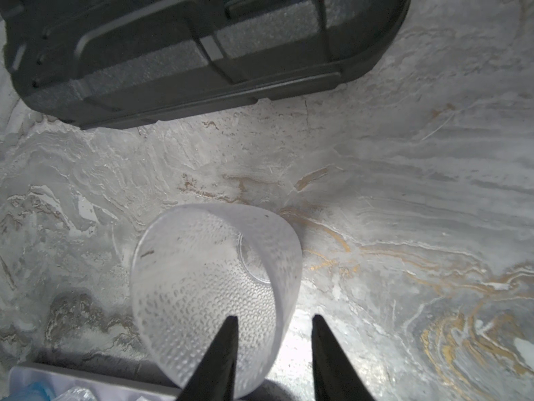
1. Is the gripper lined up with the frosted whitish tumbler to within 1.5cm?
no
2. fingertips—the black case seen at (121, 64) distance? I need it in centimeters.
14.2
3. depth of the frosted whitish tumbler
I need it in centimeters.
16.5
